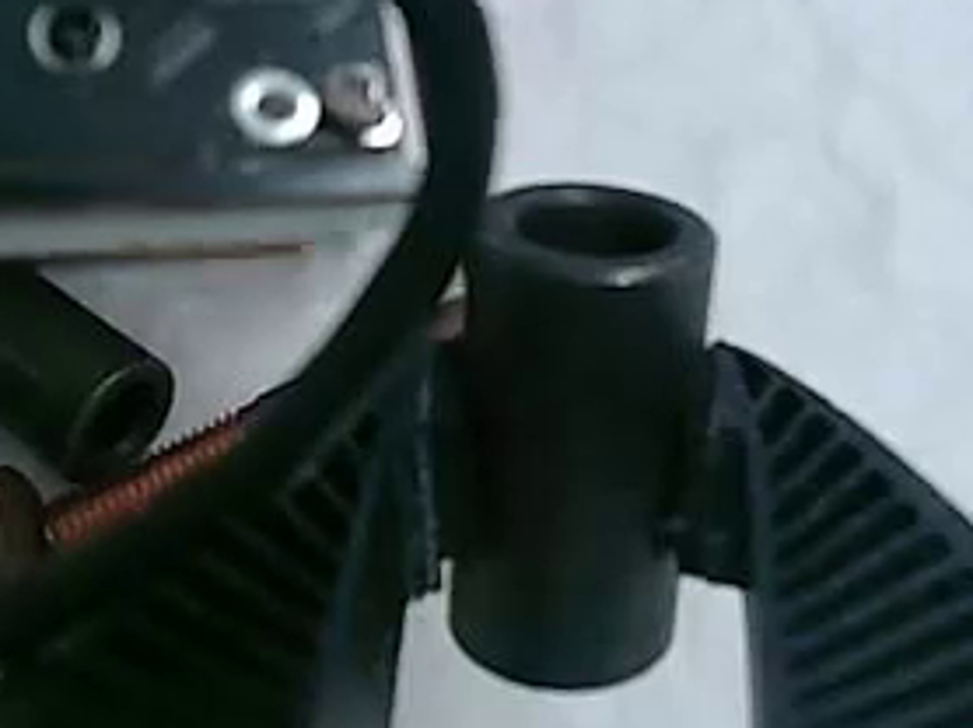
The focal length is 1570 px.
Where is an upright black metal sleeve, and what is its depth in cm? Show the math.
Position in the image: (579, 544)
Edges: (530, 683), (609, 185)
Span in the image = √((609 - 530)² + (683 - 185)²) = 504 px
Actual span ≈ 4.3 cm
Distance from the camera = focal length × actual span / span in the image = 1570 × 4.3 / 504 = 13.4 cm
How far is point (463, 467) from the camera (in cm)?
13.0
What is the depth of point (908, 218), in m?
0.230
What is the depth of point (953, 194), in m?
0.232
